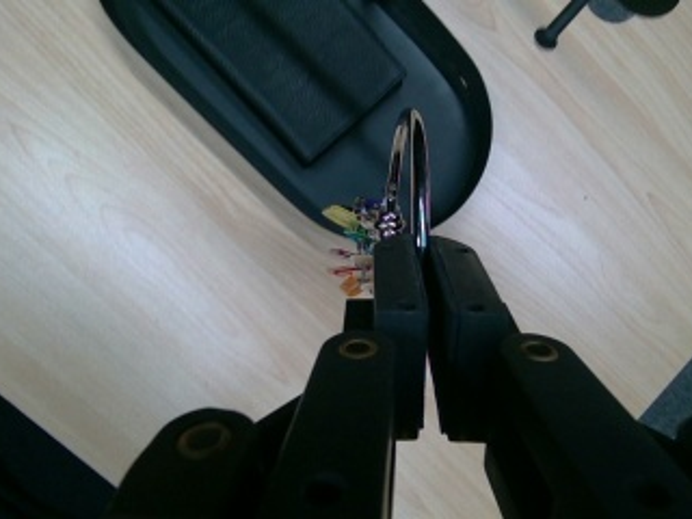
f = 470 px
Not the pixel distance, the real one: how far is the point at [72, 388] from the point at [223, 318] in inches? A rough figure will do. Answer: Roughly 4 inches
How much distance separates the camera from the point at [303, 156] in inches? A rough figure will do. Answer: Roughly 12 inches
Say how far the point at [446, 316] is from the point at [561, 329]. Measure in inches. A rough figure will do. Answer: Roughly 12 inches
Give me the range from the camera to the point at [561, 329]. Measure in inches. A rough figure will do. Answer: Roughly 14 inches
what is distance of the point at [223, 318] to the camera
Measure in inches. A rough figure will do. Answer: Roughly 13 inches
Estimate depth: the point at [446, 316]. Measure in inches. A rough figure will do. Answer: Roughly 3 inches
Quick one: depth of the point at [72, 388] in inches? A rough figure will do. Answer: Roughly 13 inches
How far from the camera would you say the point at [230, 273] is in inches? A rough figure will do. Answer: Roughly 13 inches
